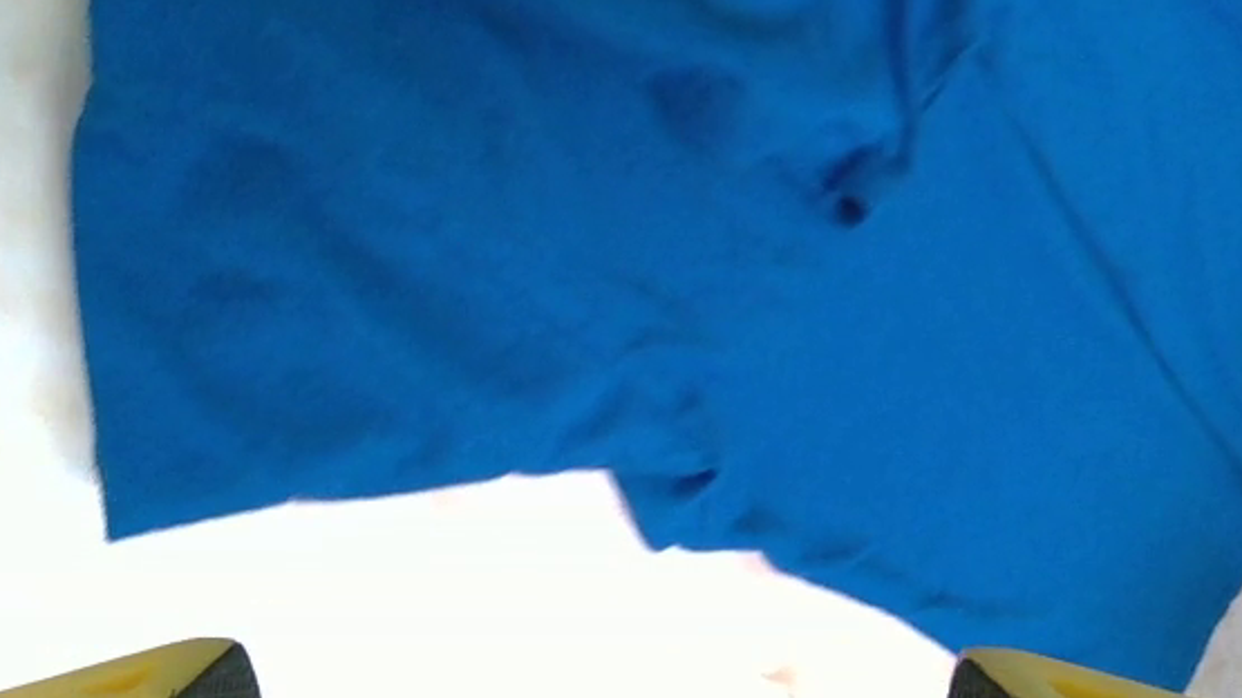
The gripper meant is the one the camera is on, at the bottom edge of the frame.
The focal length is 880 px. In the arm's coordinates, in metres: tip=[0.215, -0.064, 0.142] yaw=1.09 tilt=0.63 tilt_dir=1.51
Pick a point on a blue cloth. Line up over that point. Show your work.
Blue cloth: pixel (844, 184)
Where the gripper would land: (297, 425)
Offset right in the image ≈ 0.165 m
Offset up in the image ≈ 0.051 m
Image right, in the arm's axes = (cos(yaw), sin(yaw)) = (cos(1.09), sin(1.09)) = (0.462, 0.887)
Image up, in the arm's axes = (-sin(yaw), cos(yaw)) = (-0.887, 0.462)
Move = offset right × image right + offset up × image up = 0.165 × (0.462, 0.887) + 0.051 × (-0.887, 0.462) = (0.031, 0.170) m
Goal = tip + move = (0.215, -0.064) + (0.031, 0.170) = (0.246, 0.106) m
Distance to move = √(0.031² + 0.170²) = 0.173 m
Lined up to begin with (within 0.02 m)? 0.173 ≥ 0.02, so no
